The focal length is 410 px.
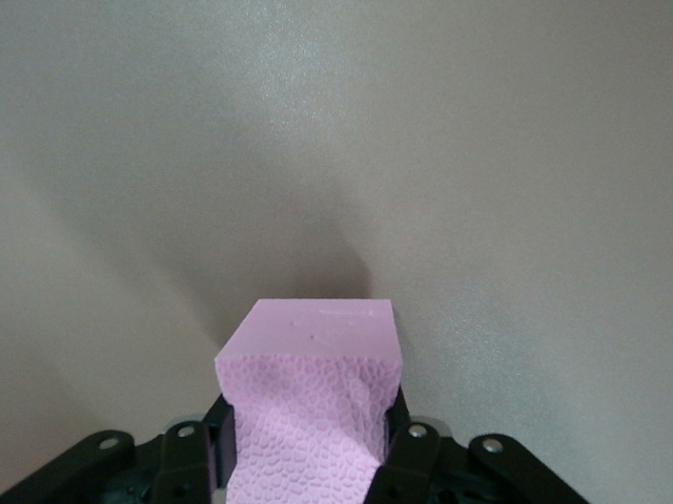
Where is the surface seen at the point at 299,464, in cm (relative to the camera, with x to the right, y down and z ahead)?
(-1.3, 6.9, 13.4)

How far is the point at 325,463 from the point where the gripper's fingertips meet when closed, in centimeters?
3.2

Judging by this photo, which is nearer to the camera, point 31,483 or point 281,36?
point 31,483

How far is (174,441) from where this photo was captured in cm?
11.1

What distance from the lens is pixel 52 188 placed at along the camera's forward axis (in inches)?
7.85

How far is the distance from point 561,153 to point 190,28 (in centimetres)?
18.3

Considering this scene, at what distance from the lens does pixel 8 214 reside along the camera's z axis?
20.2 centimetres

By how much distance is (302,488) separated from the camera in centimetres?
13.5

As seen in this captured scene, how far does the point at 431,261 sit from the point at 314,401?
0.100 m

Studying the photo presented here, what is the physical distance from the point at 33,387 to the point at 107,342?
0.050 metres

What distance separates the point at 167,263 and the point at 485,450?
6.52 inches

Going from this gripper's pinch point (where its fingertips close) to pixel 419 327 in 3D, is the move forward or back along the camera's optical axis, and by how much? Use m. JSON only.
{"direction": "forward", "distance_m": 0.042}

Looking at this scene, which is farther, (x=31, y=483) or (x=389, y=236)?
(x=389, y=236)

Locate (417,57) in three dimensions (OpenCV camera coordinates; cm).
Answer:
(3.6, -9.2, 18.7)

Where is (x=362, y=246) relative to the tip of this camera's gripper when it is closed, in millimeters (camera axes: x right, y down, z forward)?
(21, -67, 37)

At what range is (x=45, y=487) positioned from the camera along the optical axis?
9.1 cm

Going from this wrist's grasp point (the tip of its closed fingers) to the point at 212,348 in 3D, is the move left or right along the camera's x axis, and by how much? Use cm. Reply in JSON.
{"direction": "left", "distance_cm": 5.5}

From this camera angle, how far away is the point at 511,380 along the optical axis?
0.210 meters

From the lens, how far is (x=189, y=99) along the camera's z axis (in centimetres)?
19.2

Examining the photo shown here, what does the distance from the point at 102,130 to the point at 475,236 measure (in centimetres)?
18.8

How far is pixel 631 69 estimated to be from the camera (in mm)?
186

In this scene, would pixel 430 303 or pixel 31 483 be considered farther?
pixel 430 303

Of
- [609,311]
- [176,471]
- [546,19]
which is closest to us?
[176,471]

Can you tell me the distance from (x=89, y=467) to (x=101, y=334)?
0.130m

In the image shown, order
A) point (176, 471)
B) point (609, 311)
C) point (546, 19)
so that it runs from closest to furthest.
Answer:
1. point (176, 471)
2. point (546, 19)
3. point (609, 311)

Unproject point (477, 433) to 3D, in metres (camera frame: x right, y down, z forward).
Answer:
(0.073, 0.094, 0.215)

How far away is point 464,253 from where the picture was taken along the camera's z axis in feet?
0.658
